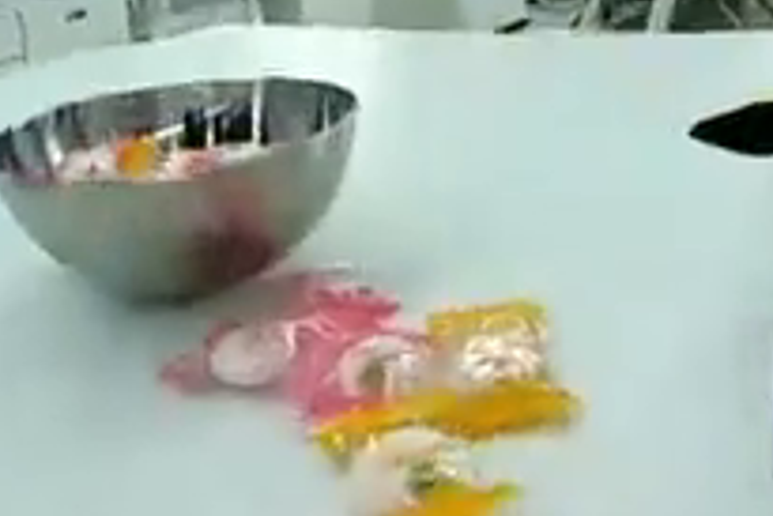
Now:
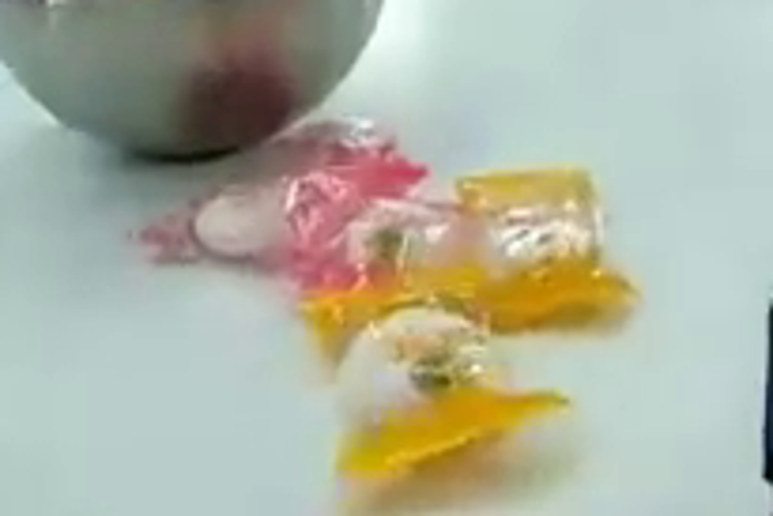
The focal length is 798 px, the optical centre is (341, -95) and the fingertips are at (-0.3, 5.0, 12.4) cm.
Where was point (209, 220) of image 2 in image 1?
[223, 359]
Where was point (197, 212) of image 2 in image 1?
[211, 352]
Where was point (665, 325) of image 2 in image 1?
[607, 425]
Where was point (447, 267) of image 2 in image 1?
[425, 391]
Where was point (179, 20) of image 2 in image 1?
[180, 193]
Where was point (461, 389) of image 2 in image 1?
[443, 489]
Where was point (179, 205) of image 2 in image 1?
[190, 345]
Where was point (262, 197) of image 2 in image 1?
[265, 339]
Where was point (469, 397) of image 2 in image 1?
[449, 494]
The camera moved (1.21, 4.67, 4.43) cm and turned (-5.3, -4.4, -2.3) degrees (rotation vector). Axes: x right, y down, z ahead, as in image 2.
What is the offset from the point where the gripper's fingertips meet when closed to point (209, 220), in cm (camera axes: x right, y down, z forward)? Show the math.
Same point in image 1: (223, 359)
Lens distortion: too large to triangulate
Estimated depth ≈ 25.3 cm
Right of the camera ≈ -4.5 cm
Down from the camera ≈ 10.7 cm
From the fingertips = (right, down, depth) - fingertips = (-4.5, 10.7, 25.3) - (-0.3, 5.0, 12.4) = (-4.2, 5.7, 12.9) cm
Would the fingertips close on that exact spot? no
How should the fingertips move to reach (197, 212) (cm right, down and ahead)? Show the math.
Same point in image 1: (211, 352)
Lens distortion: too large to triangulate
Estimated depth ≈ 26.1 cm
Right of the camera ≈ -5.0 cm
Down from the camera ≈ 10.7 cm
From the fingertips = (right, down, depth) - fingertips = (-5.0, 10.7, 26.1) - (-0.3, 5.0, 12.4) = (-4.7, 5.7, 13.7) cm
Would the fingertips close on that exact spot? no
